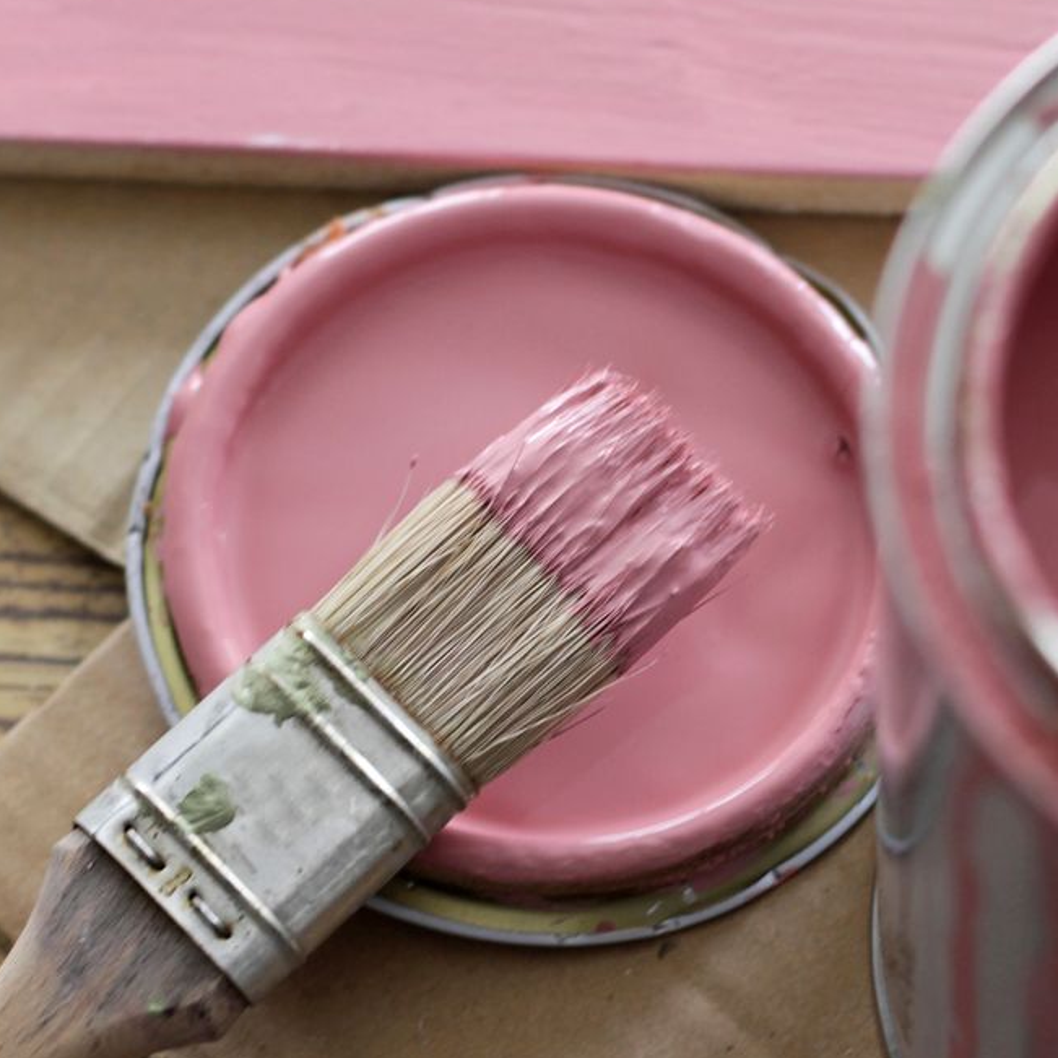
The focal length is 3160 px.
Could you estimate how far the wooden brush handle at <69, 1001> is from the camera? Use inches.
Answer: around 15.0 in
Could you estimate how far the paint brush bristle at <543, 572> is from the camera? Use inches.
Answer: around 15.2 in
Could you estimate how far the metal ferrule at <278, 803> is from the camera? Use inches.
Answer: around 15.0 in
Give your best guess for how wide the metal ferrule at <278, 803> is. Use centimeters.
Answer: around 3.1 cm
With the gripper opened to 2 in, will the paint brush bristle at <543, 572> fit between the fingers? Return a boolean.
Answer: true
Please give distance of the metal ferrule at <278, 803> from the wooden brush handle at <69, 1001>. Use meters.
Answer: around 0.035 m
